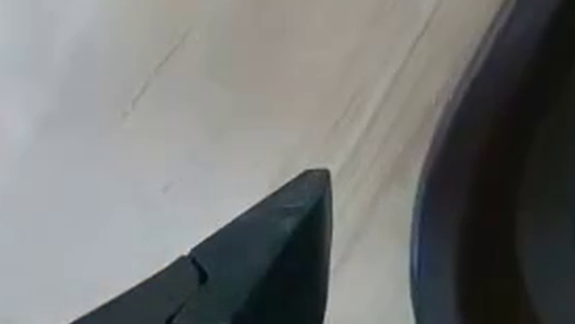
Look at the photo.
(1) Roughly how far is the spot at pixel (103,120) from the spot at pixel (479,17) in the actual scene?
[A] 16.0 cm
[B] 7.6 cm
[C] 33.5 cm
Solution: [B] 7.6 cm
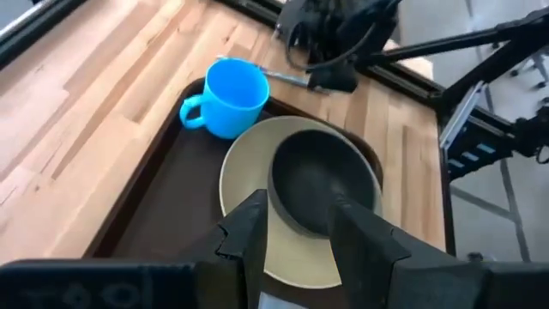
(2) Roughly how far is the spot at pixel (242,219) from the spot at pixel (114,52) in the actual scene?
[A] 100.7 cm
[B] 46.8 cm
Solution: [B] 46.8 cm
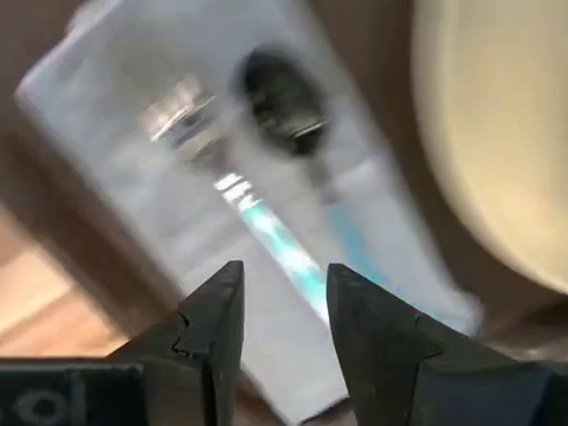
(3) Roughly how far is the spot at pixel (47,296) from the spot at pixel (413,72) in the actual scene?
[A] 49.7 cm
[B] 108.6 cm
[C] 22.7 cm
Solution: [C] 22.7 cm
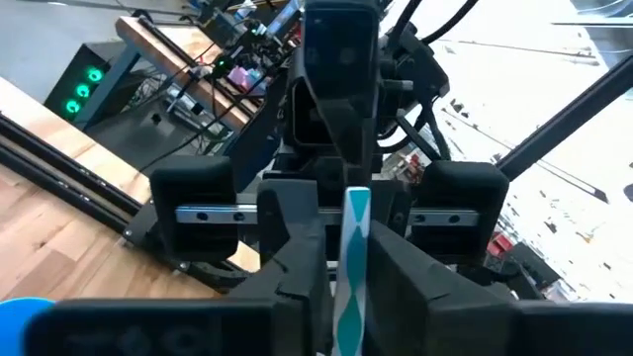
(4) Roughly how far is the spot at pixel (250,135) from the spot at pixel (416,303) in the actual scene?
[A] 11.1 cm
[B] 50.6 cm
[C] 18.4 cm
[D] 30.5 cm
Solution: [B] 50.6 cm
